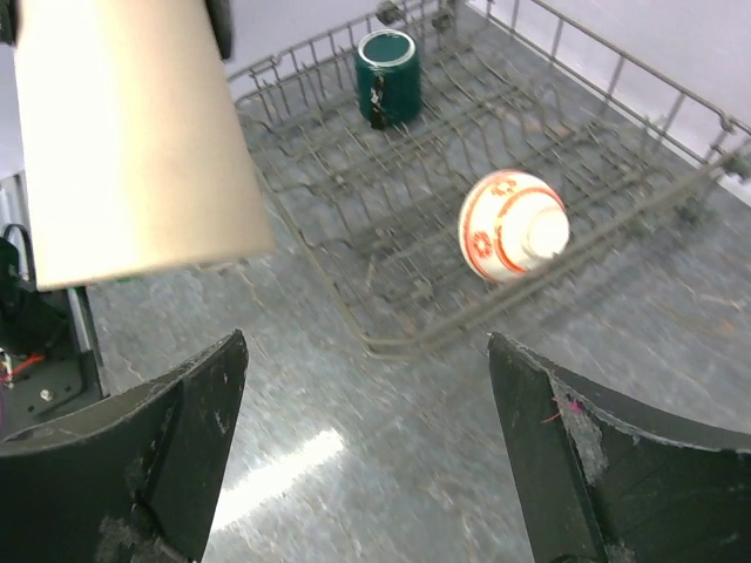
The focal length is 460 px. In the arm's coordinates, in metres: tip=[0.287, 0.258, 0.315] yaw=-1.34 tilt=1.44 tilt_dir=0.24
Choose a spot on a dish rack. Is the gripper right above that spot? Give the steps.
Dish rack: at (369, 199)
Going straight down, the gripper lands at: (407, 491)
Error right in the picture ≈ -0.031 m
Error up in the picture ≈ 0.335 m
Picture right, in the arm's axes = (cos(yaw), sin(yaw)) = (cos(-1.34), sin(-1.34)) = (0.229, -0.973)
Picture up, in the arm's axes = (-sin(yaw), cos(yaw)) = (0.973, 0.229)
Move = error right × picture right + error up × picture up = -0.031 × (0.229, -0.973) + 0.335 × (0.973, 0.229) = (0.319, 0.107) m
Goal = tip + move = (0.287, 0.258) + (0.319, 0.107) = (0.606, 0.365) m
Distance to move = √(0.319² + 0.107²) = 0.336 m
Lined up (within 0.02 m)? 0.336 ≥ 0.02, so no
